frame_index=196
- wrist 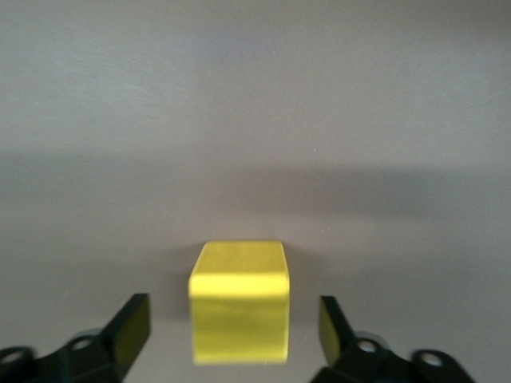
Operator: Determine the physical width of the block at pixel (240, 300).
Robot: Somewhere near 50 millimetres.
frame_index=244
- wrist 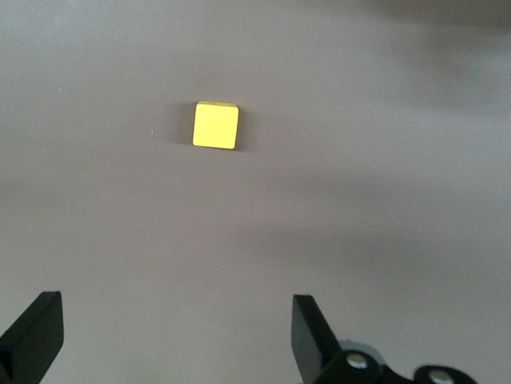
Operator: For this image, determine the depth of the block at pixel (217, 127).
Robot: About 460 millimetres from the camera.
